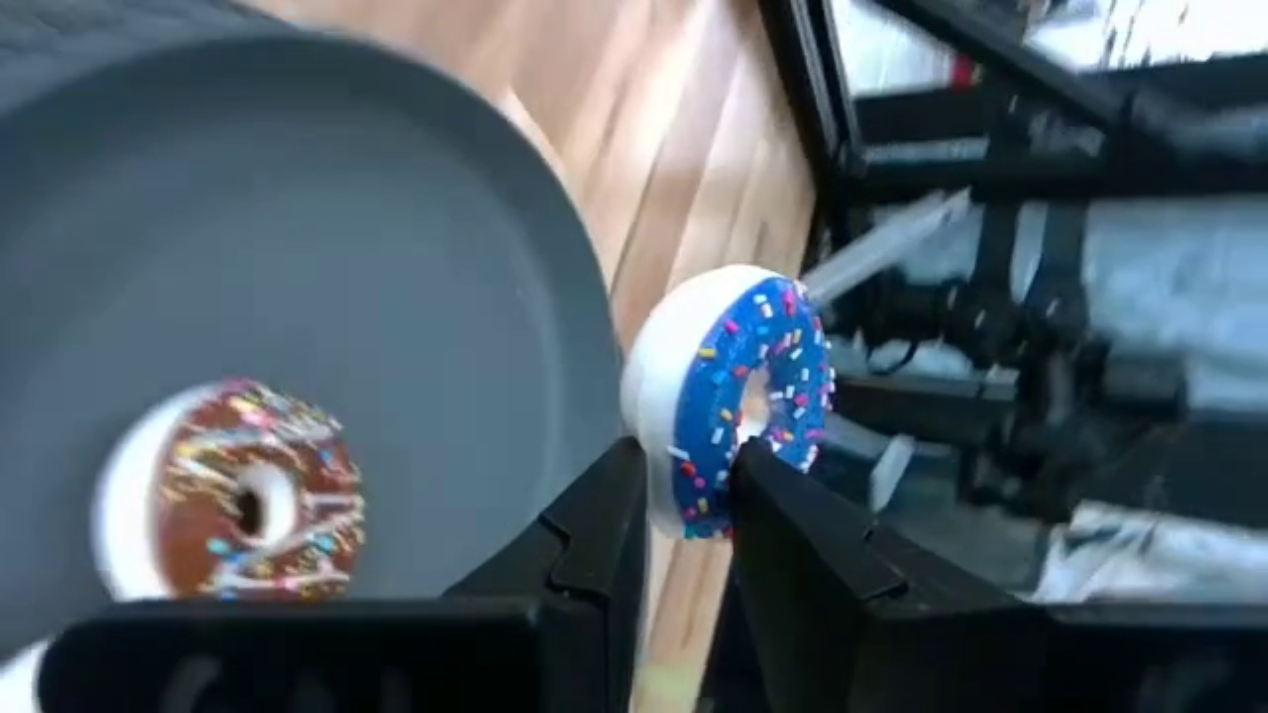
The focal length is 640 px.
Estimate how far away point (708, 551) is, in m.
0.393
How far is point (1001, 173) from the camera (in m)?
0.446
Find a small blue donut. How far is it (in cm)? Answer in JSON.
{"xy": [767, 329], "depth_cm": 10.6}
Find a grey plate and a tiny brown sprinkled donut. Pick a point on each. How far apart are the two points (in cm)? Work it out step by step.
Grey plate: at (288, 220), depth ≈ 14.1 cm
Tiny brown sprinkled donut: at (230, 504), depth ≈ 11.4 cm
Gap in the image plane ≈ 5.7 cm
Depth gap = 14.1 − 11.4 = 2.7 cm
Total distance = √(gap in the image plane² + depth gap²) = √(5.7² + 2.7²) = 6.3 cm
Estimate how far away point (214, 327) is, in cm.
13.0
